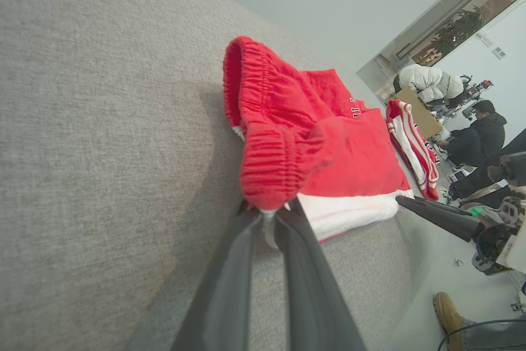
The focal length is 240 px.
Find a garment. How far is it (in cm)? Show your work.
Pixel: (437, 86)
Edges: (399, 79), (463, 91)
Apparent size = sqrt((463 - 399)**2 + (91 - 79)**2) = 65 px
Actual size ~ 74.0 cm
Depth = focal length * actual size / apparent size = 240 * 74.0 / 65 = 273.2 cm
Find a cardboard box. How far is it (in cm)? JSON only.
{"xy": [430, 127], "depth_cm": 243.3}
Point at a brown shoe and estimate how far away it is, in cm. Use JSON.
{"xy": [449, 318], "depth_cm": 87.6}
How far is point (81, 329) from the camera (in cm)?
7.8
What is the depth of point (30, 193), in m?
0.085
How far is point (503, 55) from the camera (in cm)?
289.9
